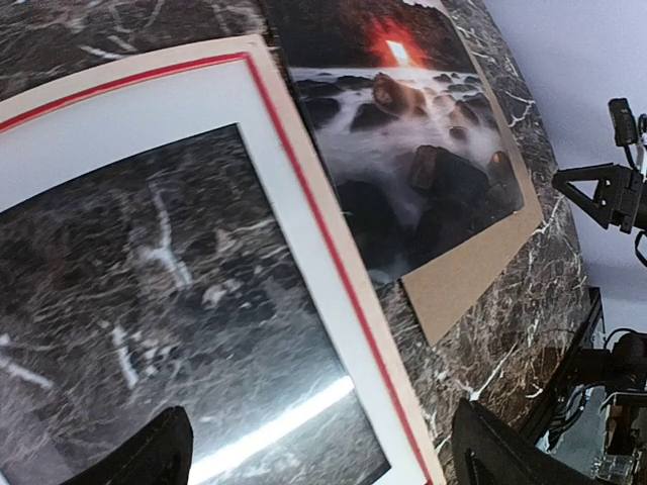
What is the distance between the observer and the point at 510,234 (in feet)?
1.24

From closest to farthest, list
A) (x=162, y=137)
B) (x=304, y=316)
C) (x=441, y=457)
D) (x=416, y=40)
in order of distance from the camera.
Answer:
(x=162, y=137)
(x=304, y=316)
(x=441, y=457)
(x=416, y=40)

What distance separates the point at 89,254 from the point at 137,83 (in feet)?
0.39

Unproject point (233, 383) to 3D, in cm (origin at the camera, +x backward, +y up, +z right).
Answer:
(-21.1, -9.1, -5.4)

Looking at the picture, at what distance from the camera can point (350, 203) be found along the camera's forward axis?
26.4 cm

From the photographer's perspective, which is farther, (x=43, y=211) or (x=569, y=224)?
(x=569, y=224)

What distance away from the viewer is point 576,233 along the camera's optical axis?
0.52 metres

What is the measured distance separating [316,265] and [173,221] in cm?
10.4

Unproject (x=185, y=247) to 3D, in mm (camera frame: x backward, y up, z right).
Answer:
(-209, -2, -81)

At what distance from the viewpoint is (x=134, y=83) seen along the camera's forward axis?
0.651 ft

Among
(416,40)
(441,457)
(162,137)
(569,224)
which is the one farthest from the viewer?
(569,224)

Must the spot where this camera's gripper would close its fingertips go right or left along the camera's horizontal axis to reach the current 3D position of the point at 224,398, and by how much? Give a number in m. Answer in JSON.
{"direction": "left", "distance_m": 0.061}

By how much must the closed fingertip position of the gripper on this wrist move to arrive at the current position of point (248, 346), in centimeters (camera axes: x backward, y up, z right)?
(-12.8, -1.3, -4.6)

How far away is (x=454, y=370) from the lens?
310 millimetres

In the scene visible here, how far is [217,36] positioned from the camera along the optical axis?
0.23m

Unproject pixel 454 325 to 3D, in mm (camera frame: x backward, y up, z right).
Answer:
(-315, -80, 137)

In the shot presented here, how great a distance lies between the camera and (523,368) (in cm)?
37.6

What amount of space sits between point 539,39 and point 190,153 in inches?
26.63

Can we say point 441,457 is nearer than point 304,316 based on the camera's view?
No

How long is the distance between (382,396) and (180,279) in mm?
181

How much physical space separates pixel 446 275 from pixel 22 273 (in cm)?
33.6

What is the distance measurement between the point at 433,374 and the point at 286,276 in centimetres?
17.3

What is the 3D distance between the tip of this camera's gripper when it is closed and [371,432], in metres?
0.20

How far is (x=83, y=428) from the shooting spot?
0.16 meters

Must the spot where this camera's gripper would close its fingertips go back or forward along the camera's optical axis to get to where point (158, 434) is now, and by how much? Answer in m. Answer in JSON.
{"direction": "back", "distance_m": 0.020}

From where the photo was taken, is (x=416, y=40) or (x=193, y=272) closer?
(x=193, y=272)

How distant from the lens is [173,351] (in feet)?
0.65
